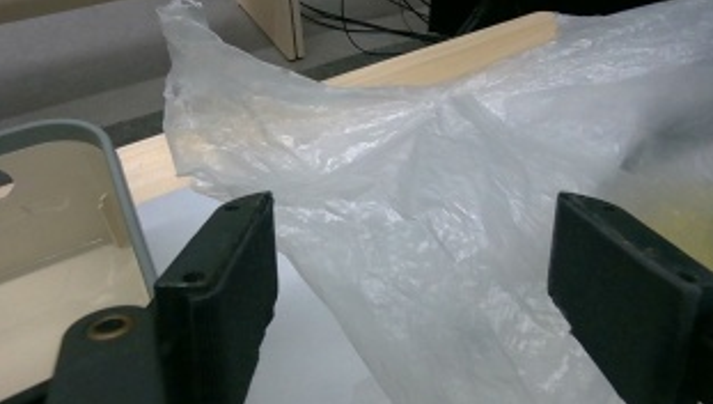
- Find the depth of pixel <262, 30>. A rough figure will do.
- Approximately 1.98 m
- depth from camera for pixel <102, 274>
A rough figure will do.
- Approximately 0.30 m
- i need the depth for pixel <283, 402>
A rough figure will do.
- Approximately 0.25 m
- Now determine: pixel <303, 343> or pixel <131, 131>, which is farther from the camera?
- Pixel <131, 131>
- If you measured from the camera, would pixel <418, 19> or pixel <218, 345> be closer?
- Pixel <218, 345>
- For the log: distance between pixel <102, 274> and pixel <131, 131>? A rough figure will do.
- Approximately 1.37 m
